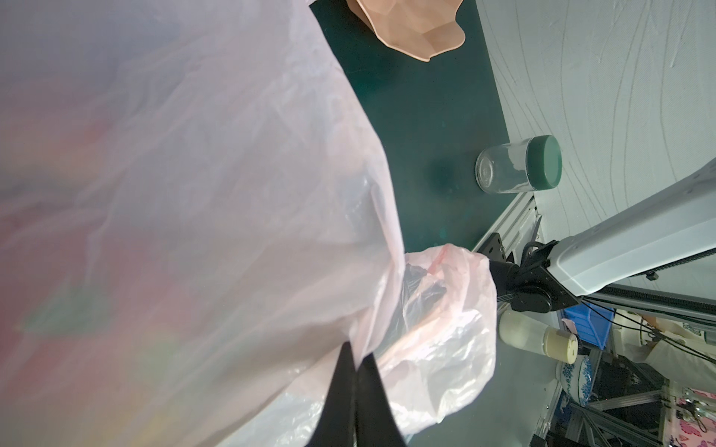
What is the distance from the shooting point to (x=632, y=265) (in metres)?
0.276

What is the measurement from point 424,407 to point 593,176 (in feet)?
2.076

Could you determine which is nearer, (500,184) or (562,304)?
(562,304)

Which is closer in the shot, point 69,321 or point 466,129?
point 69,321

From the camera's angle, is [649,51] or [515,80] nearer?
[649,51]

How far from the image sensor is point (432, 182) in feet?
1.318

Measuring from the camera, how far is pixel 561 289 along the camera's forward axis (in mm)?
339

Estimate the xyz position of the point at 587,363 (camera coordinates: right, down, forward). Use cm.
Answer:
(63.3, 37.2, 68.1)

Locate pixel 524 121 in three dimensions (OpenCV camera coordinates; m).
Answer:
(0.378, -0.200, 0.558)

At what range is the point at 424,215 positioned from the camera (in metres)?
0.390

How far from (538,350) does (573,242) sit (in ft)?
0.804

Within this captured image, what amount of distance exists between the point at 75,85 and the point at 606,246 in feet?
1.660

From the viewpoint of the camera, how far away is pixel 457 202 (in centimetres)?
44.2

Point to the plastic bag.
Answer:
(232, 194)

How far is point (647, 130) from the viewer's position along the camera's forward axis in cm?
43.6

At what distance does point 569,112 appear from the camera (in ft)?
1.633

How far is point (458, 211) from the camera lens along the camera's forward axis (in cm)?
44.2

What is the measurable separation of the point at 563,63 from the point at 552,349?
491 millimetres
